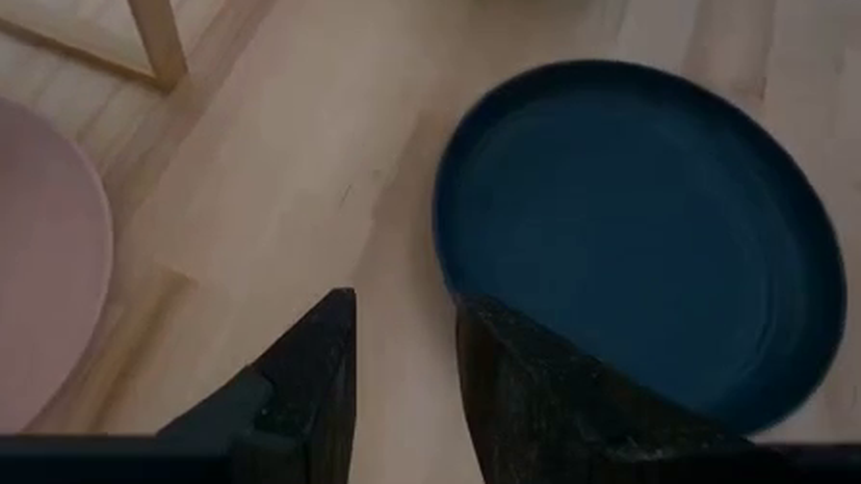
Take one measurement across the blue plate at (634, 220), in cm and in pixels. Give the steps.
True span ≈ 19.8 cm
Edge pixels: (456, 129), (842, 322)
Apparent span = √((842 - 456)² + (322 - 129)²) = 432 px
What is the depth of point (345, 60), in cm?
36.4
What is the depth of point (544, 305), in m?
0.298
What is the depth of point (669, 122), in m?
0.343
